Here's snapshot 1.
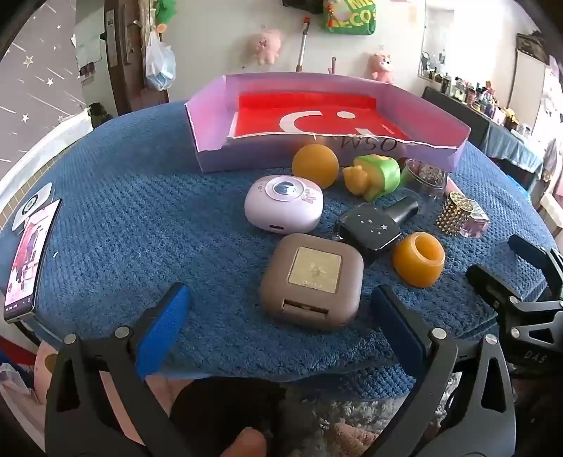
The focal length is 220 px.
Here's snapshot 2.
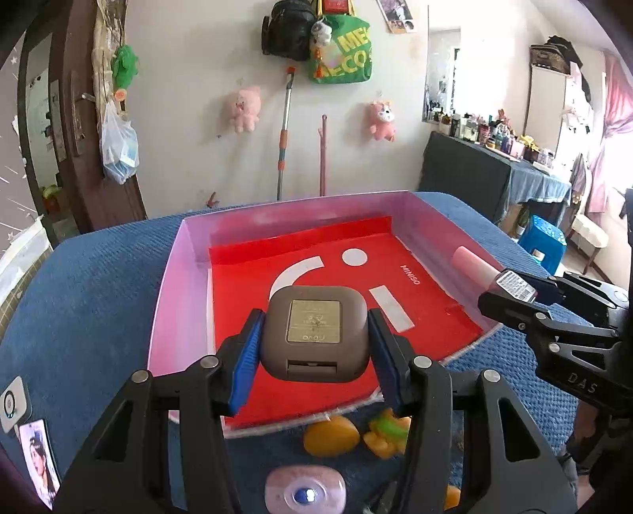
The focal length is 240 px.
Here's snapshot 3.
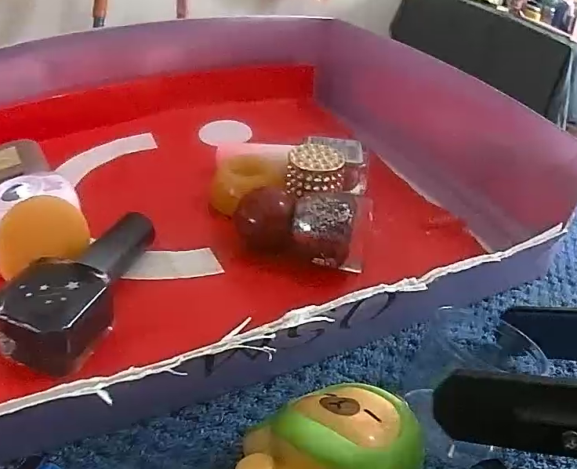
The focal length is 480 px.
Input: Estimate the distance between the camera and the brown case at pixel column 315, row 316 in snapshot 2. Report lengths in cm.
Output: 10.7 cm.
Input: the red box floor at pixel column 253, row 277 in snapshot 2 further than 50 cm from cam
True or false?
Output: False.
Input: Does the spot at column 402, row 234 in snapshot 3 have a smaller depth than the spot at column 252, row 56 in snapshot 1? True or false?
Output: True.
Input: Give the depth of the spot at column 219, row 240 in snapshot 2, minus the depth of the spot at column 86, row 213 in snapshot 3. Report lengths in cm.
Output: 7.6 cm.
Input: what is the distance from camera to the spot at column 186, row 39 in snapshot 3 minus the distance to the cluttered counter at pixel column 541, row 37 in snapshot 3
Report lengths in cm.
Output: -77.4 cm.
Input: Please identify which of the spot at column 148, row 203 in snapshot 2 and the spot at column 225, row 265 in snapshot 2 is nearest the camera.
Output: The spot at column 225, row 265 in snapshot 2.
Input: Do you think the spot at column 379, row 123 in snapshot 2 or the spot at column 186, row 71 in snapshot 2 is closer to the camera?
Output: The spot at column 186, row 71 in snapshot 2.
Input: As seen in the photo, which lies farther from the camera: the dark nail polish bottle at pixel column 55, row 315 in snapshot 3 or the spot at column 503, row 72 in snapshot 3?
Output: The spot at column 503, row 72 in snapshot 3.
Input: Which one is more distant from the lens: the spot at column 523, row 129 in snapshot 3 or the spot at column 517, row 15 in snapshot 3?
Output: The spot at column 517, row 15 in snapshot 3.
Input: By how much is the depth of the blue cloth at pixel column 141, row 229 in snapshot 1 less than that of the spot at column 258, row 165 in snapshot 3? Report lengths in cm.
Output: 8.4 cm.
